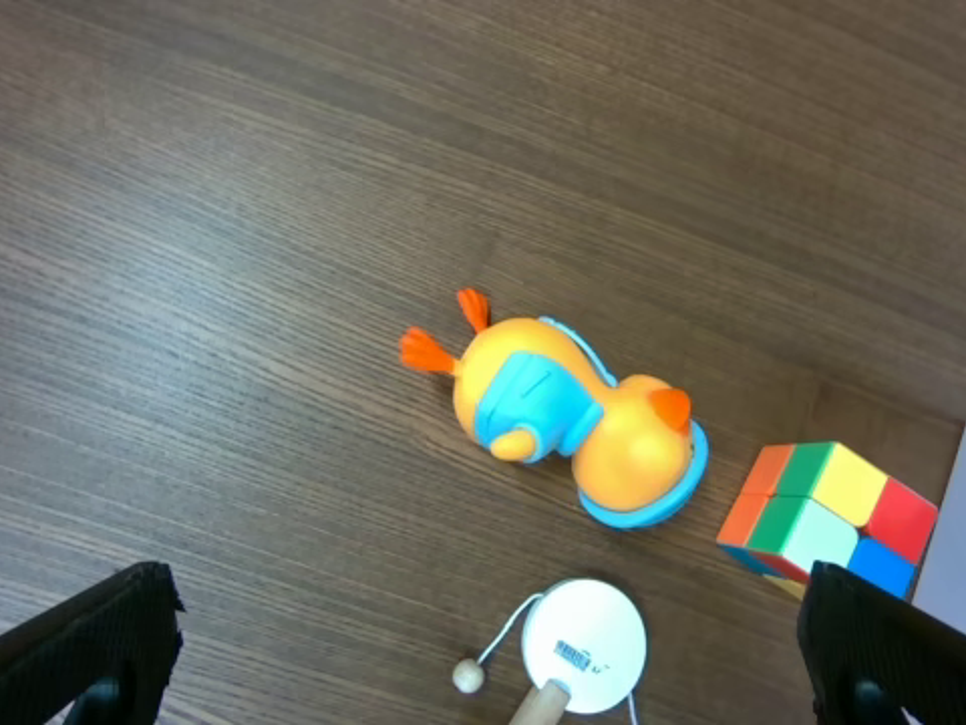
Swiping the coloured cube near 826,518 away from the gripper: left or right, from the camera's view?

Right

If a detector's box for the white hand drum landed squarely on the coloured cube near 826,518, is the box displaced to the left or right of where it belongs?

Right

